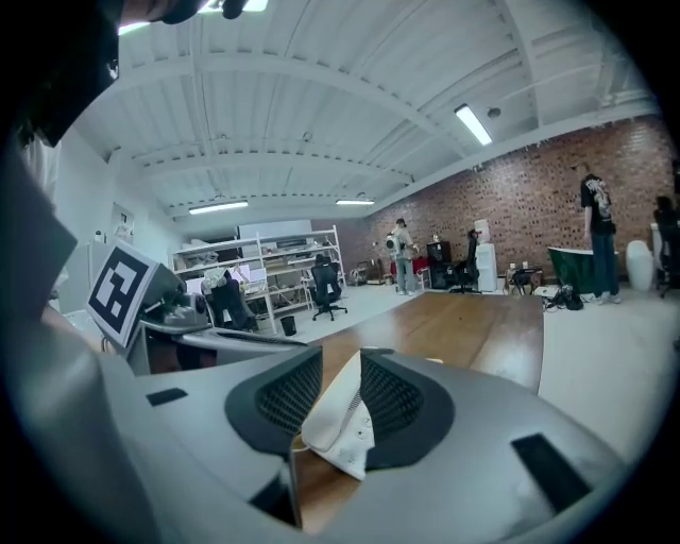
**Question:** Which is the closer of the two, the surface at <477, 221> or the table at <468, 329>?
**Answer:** The table at <468, 329> is the nearer one.

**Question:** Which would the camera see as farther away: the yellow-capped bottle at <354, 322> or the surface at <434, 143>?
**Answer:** I can't tell, because I don't see any yellow-capped bottle.

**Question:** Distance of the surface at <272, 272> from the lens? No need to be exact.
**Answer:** It's about 3.4m away.

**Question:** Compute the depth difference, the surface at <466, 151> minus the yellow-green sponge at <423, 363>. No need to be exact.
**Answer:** This image doesn't seem to have a yellow-green sponge in it.

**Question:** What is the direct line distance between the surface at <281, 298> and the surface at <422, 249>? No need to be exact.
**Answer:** Around 3.7m, point to point.

